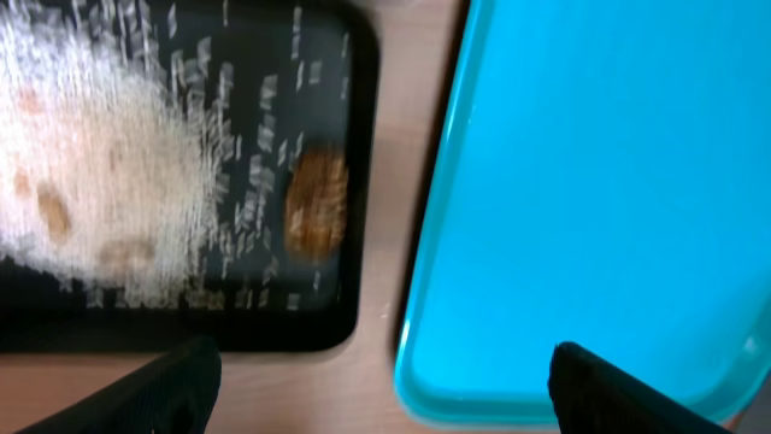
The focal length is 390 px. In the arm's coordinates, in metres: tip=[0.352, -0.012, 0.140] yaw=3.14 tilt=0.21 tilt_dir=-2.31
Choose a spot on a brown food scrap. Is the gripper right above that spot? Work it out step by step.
Brown food scrap: at (315, 206)
Spot straight below the gripper: (351, 207)
Error right in the picture ≈ -0.020 m
Error up in the picture ≈ 0.004 m
Picture right, in the arm's axes = (cos(yaw), sin(yaw)) = (cos(3.14), sin(3.14)) = (-1.000, 0.002)
Picture up, in the arm's axes = (-sin(yaw), cos(yaw)) = (-0.002, -1.000)
Move = error right × picture right + error up × picture up = -0.020 × (-1.000, 0.002) + 0.004 × (-0.002, -1.000) = (0.020, -0.004) m
Goal = tip + move = (0.352, -0.012) + (0.020, -0.004) = (0.372, -0.016) m
Distance to move = √(0.020² + (-0.004)²) = 0.02040 m
Lined up (within 0.02 m)? 0.02040 ≥ 0.02, so no
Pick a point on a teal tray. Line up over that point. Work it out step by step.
Teal tray: at (595, 245)
Spot straight below the gripper: (351, 207)
Error right in the picture ≈ 0.165 m
Error up in the picture ≈ -0.035 m
Picture right, in the arm's axes = (cos(yaw), sin(yaw)) = (cos(3.14), sin(3.14)) = (-1.000, 0.002)
Picture up, in the arm's axes = (-sin(yaw), cos(yaw)) = (-0.002, -1.000)
Move = error right × picture right + error up × picture up = 0.165 × (-1.000, 0.002) + (-0.035) × (-0.002, -1.000) = (-0.165, 0.035) m
Goal = tip + move = (0.352, -0.012) + (-0.165, 0.035) = (0.187, 0.023) m
Distance to move = √((-0.165)² + 0.035²) = 0.169 m
Lined up to begin with (within 0.02 m)? 0.169 ≥ 0.02, so no
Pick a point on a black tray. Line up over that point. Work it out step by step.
Black tray: at (298, 318)
Spot straight below the gripper: (351, 207)
Error right in the picture ≈ -0.035 m
Error up in the picture ≈ -0.073 m
Picture right, in the arm's axes = (cos(yaw), sin(yaw)) = (cos(3.14), sin(3.14)) = (-1.000, 0.002)
Picture up, in the arm's axes = (-sin(yaw), cos(yaw)) = (-0.002, -1.000)
Move = error right × picture right + error up × picture up = -0.035 × (-1.000, 0.002) + (-0.073) × (-0.002, -1.000) = (0.035, 0.073) m
Goal = tip + move = (0.352, -0.012) + (0.035, 0.073) = (0.387, 0.061) m
Distance to move = √(0.035² + 0.073²) = 0.081 m
Lined up to begin with (within 0.02 m)? 0.081 ≥ 0.02, so no
